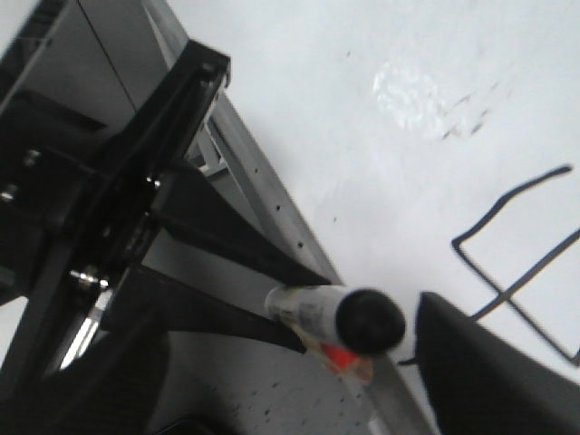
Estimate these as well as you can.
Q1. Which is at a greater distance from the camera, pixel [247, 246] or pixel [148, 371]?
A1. Pixel [247, 246] is the more distant one.

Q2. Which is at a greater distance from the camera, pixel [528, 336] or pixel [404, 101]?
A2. Pixel [404, 101] is the more distant one.

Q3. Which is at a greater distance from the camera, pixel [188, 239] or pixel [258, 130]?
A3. Pixel [258, 130] is the more distant one.

